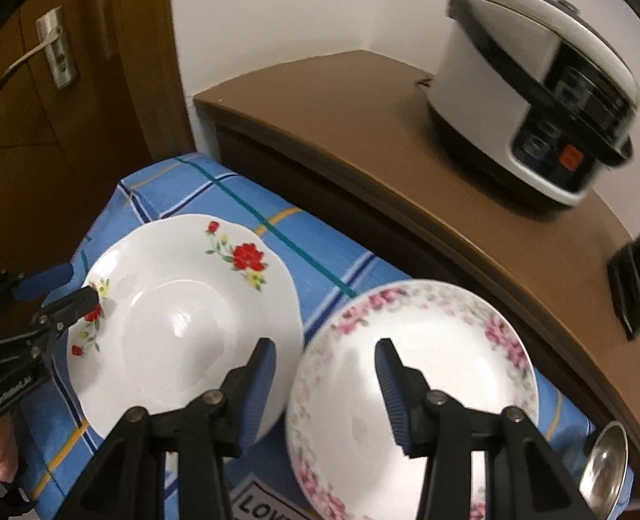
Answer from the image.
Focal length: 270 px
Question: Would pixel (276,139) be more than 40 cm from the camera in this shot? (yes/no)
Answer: no

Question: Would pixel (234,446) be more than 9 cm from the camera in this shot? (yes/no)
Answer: no

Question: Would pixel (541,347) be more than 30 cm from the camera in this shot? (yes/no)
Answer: no

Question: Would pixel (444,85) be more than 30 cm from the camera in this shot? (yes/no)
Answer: no

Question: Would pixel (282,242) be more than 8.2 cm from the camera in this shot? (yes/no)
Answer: yes

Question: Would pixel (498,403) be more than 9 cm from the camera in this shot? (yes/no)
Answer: yes

